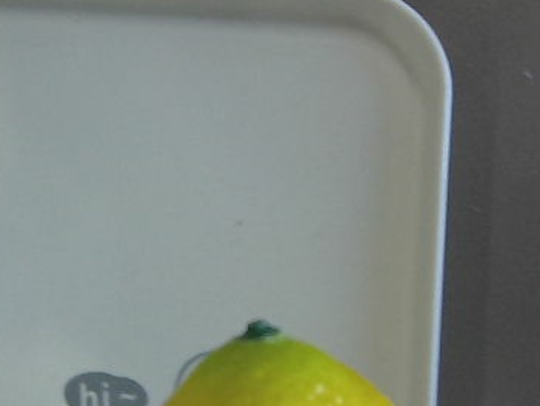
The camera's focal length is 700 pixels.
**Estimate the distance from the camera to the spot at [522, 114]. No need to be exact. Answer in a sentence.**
The estimated depth of the spot at [522, 114] from the camera is 23 cm.

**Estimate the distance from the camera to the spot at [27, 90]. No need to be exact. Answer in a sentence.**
The estimated depth of the spot at [27, 90] from the camera is 25 cm.

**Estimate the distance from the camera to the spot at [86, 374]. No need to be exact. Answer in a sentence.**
The estimated depth of the spot at [86, 374] from the camera is 24 cm.

